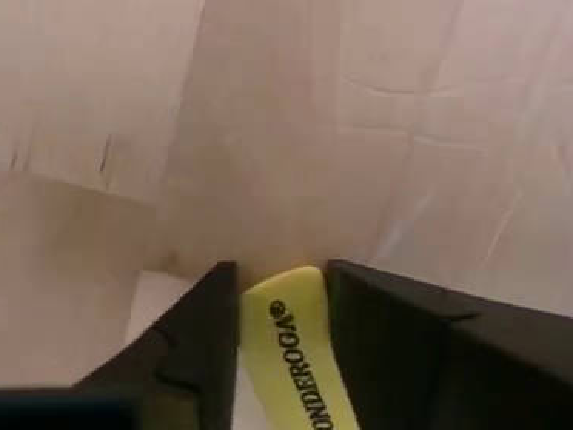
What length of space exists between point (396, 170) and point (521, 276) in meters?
0.04

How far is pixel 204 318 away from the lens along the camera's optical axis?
75 mm

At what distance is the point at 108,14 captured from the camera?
0.08 m

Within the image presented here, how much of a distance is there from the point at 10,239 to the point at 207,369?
0.185 feet

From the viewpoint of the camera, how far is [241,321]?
100 millimetres

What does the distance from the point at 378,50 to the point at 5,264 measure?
0.08 meters

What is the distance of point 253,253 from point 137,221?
0.077 feet

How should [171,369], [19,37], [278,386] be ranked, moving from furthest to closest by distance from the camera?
[278,386] > [19,37] > [171,369]

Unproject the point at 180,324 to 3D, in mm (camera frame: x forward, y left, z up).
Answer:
(73, 16, -16)

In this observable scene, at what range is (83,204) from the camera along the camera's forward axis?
0.09 metres

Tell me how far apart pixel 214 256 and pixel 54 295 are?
3.4cm

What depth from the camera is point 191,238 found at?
9.8cm

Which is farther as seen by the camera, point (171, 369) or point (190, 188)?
point (190, 188)

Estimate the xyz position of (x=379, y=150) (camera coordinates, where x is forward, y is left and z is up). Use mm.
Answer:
(95, -17, 12)

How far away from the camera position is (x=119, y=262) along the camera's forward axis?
3.85 inches

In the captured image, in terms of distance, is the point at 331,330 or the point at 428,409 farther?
the point at 331,330

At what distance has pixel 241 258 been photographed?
0.10 metres

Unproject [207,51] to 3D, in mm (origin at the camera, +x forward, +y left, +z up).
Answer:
(87, 14, 29)

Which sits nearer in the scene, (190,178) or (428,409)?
(428,409)

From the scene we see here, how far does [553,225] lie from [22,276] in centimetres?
10.6

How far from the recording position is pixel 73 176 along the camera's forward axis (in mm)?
92

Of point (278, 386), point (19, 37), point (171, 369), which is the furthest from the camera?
point (278, 386)

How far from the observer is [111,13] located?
0.08m
